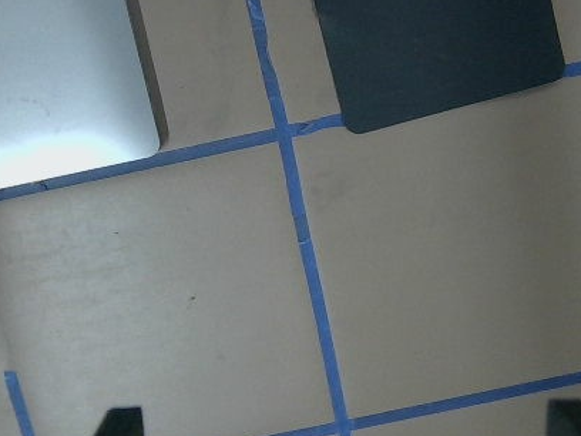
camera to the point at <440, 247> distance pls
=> 50.0 centimetres
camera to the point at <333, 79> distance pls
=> 46.5 centimetres
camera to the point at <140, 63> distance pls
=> 45.8 centimetres
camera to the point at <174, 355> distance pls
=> 51.6 centimetres
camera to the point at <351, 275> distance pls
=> 50.4 centimetres
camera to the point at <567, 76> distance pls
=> 46.8 centimetres
